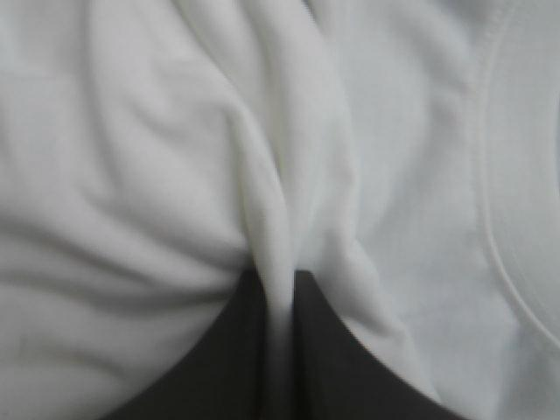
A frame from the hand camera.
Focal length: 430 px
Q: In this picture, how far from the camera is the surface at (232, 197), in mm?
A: around 115 millimeters
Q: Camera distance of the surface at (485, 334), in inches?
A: around 4.8 inches
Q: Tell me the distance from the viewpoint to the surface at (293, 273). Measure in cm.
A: around 11.4 centimeters
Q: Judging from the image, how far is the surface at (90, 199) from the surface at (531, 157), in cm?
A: around 11.8 centimeters
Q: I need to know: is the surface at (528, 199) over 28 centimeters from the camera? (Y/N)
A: N
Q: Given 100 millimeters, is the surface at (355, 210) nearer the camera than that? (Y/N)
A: N
